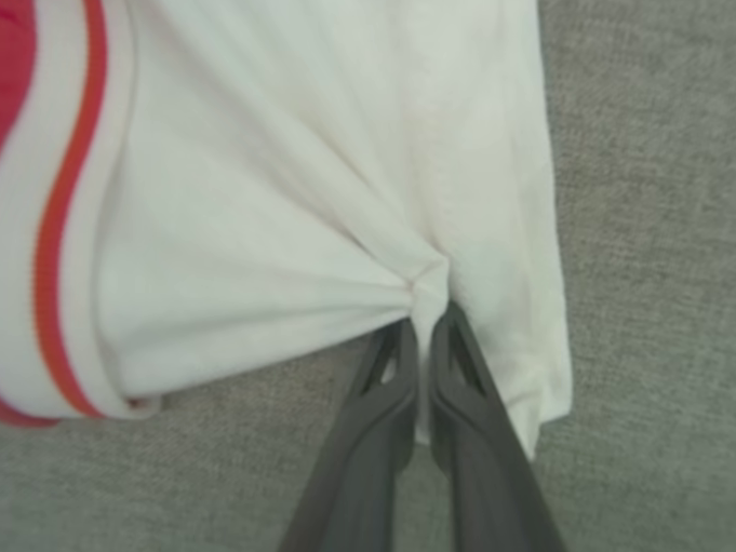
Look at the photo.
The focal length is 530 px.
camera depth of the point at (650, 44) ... 8.8 centimetres.
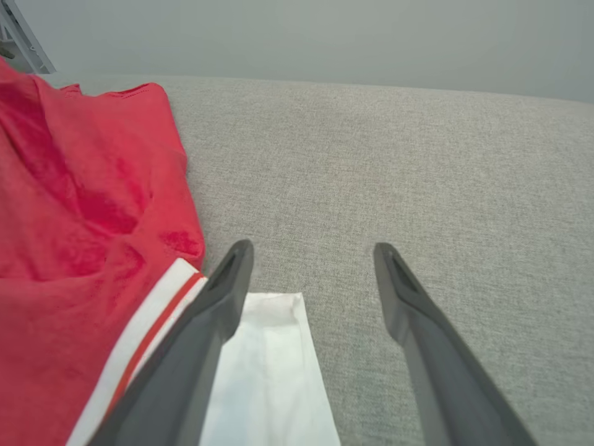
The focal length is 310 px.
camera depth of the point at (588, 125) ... 26.0 centimetres.
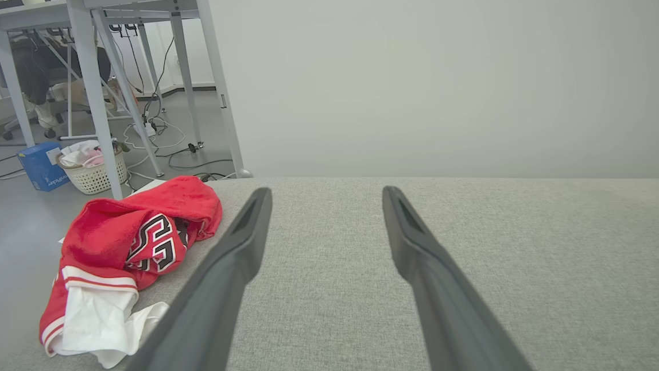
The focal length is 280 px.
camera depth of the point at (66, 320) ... 20.0 centimetres.
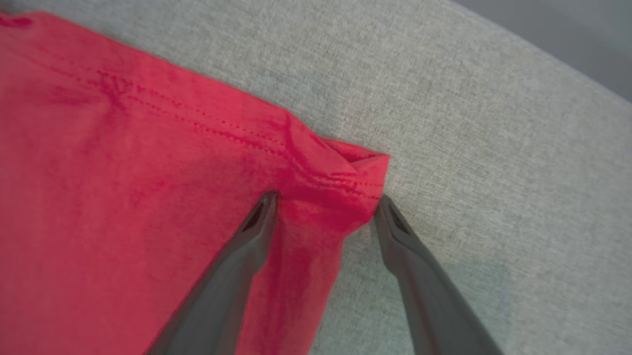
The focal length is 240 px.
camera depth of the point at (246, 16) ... 10.9 centimetres.
